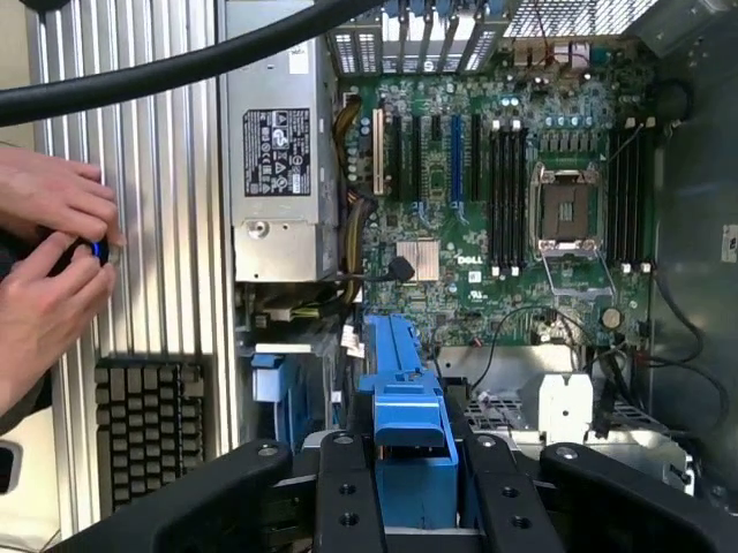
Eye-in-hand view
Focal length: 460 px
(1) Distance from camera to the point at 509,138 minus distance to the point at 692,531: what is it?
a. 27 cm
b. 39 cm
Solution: b
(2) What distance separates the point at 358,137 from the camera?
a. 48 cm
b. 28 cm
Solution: a
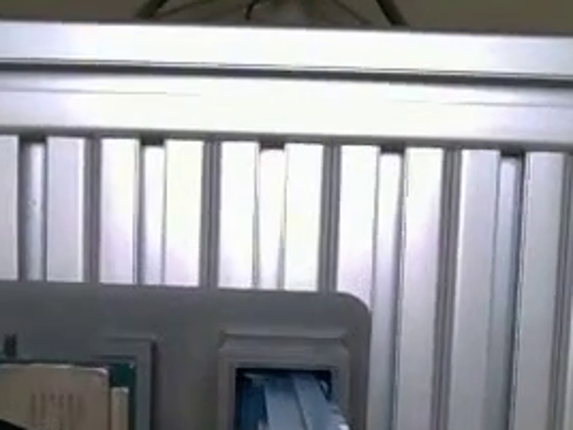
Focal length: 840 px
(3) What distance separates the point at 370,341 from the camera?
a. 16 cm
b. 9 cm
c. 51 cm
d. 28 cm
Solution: d
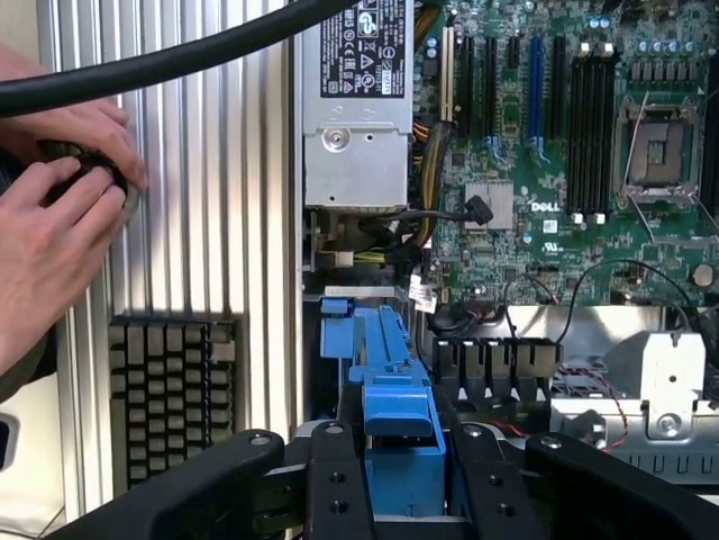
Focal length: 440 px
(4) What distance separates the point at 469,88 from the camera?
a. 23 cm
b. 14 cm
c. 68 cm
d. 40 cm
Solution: d
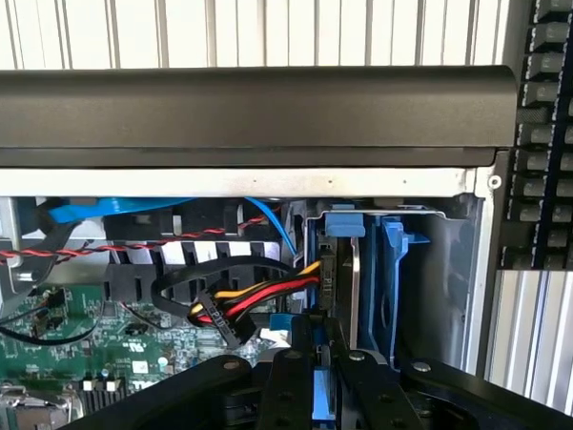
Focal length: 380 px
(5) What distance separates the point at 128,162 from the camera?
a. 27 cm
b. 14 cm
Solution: b
